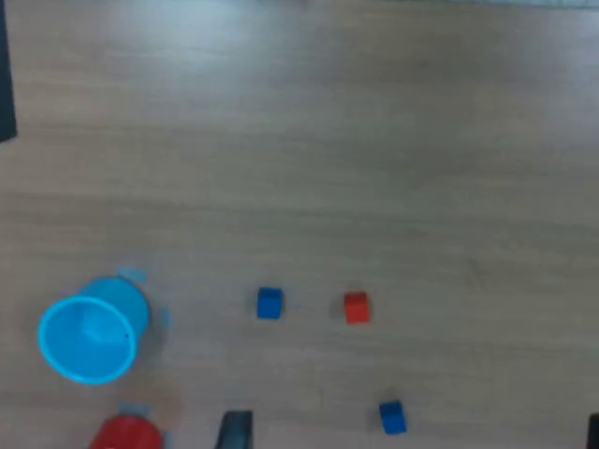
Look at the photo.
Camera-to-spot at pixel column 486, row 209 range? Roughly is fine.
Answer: About 60 centimeters from the camera.
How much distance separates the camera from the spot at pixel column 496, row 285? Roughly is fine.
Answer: It's about 62 centimeters away.
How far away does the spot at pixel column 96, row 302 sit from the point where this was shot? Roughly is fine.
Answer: It's 57 centimeters away.
